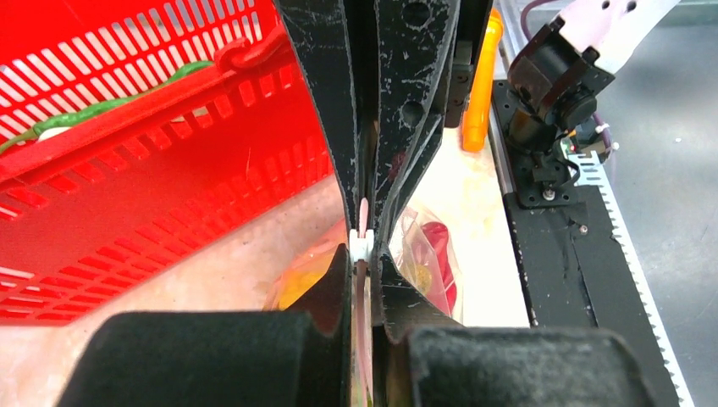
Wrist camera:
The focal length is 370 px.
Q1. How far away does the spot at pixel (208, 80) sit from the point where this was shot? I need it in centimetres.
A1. Approximately 21.5 cm.

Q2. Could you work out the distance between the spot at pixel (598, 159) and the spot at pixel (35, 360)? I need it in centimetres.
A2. It comes to 66.8 cm.

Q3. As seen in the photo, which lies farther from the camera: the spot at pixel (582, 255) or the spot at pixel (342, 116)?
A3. The spot at pixel (582, 255), it's more distant.

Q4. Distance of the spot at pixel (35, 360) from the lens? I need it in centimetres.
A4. Maybe 36.1 cm.

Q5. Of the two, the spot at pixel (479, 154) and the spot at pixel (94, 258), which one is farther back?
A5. The spot at pixel (479, 154), it's more distant.

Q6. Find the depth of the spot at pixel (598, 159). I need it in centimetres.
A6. About 46.2 cm from the camera.

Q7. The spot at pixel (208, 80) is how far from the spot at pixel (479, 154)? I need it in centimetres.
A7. About 35.1 cm apart.

